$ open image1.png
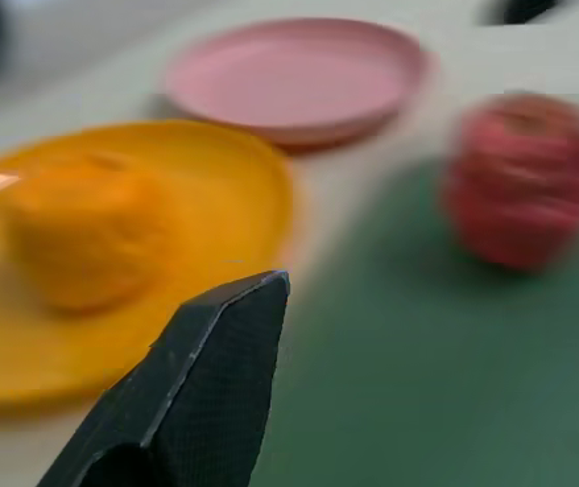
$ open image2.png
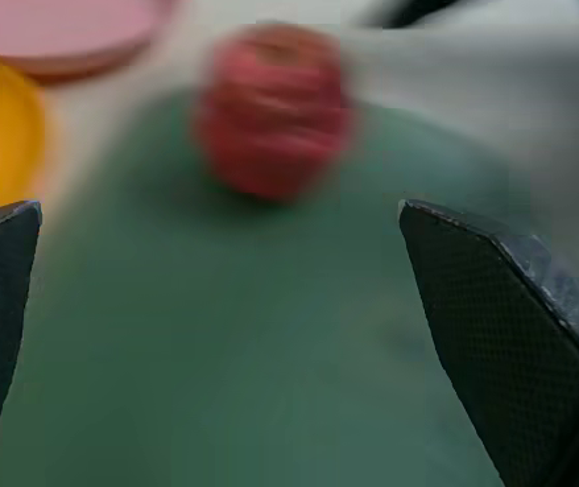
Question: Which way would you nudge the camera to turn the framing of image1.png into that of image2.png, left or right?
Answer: right

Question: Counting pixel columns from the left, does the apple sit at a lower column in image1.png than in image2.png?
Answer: no

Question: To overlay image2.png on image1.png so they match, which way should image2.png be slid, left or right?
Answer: right

